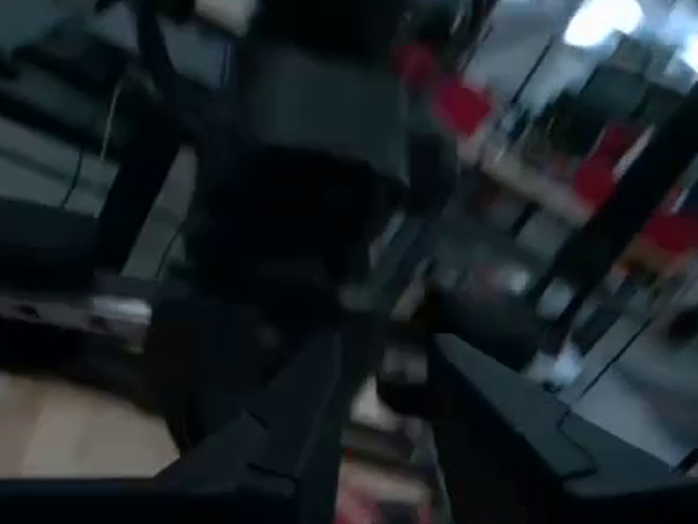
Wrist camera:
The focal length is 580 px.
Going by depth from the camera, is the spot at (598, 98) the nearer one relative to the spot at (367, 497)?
nope
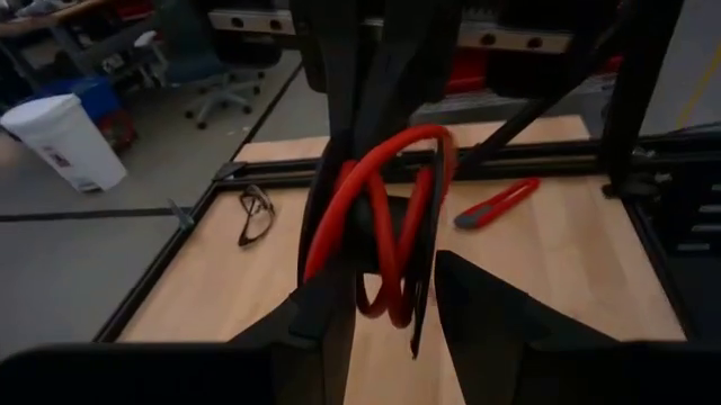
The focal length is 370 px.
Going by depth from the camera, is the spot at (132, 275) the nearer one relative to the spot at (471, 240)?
nope
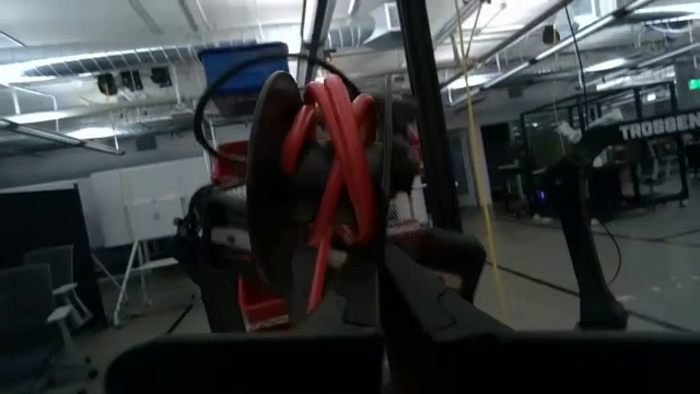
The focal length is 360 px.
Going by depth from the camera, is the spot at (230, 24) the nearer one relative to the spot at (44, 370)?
nope
